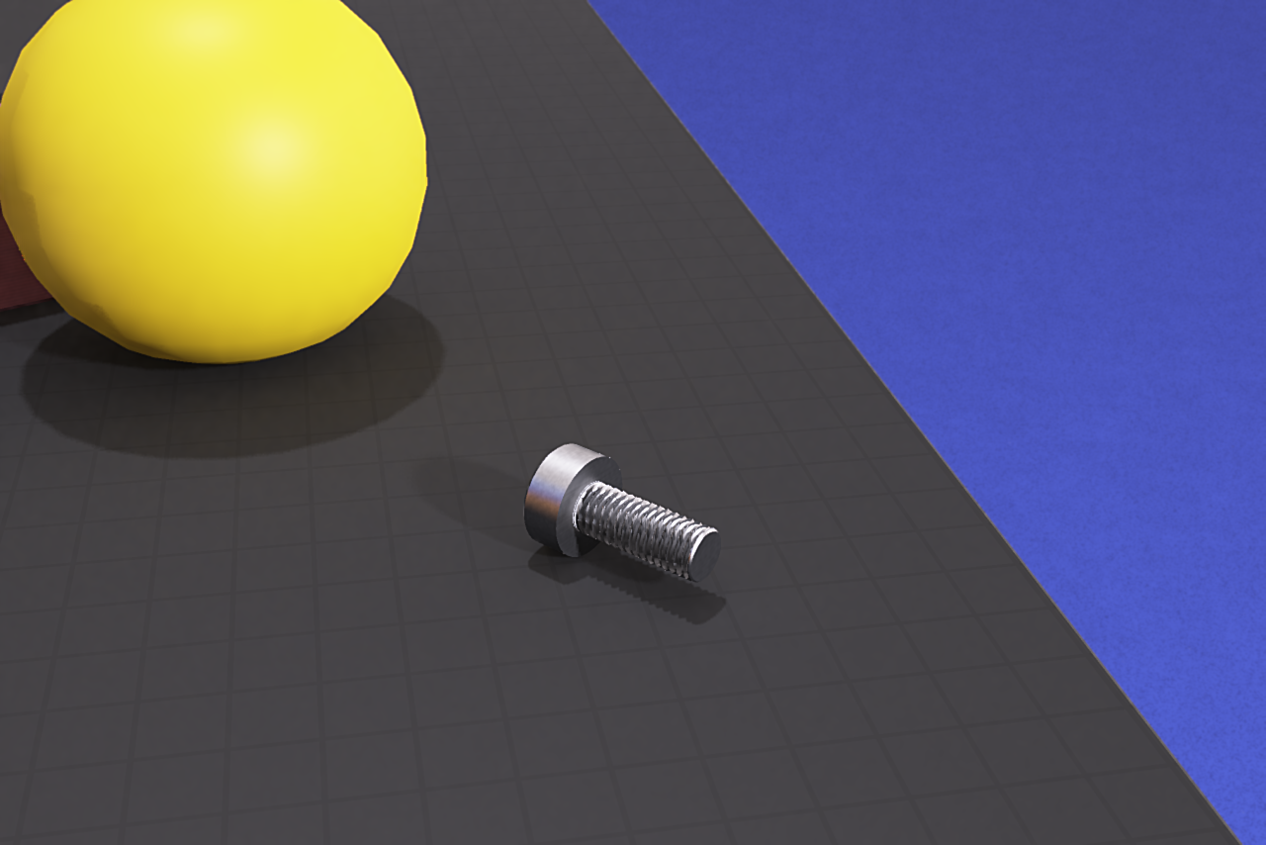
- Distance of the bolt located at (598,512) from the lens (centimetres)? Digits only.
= 21.5
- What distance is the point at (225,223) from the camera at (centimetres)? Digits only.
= 23.7
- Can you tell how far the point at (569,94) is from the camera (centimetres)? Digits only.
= 43.0
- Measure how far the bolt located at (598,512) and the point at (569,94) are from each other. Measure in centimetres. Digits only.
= 23.9
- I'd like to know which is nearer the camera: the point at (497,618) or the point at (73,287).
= point at (497,618)
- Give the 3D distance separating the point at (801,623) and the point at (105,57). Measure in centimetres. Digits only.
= 13.6
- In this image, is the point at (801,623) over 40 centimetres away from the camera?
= No.
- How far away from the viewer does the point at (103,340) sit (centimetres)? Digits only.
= 28.2
